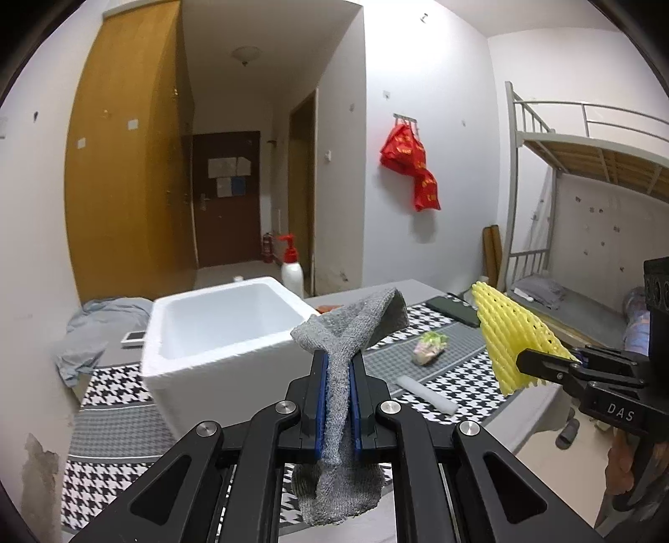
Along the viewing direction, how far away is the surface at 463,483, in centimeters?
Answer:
4.8
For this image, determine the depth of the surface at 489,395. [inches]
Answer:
13.2
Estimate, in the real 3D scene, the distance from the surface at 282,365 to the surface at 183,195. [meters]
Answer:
3.033
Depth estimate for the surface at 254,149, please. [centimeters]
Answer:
332.4
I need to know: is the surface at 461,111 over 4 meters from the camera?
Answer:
No
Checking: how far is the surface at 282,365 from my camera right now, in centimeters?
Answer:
21.1
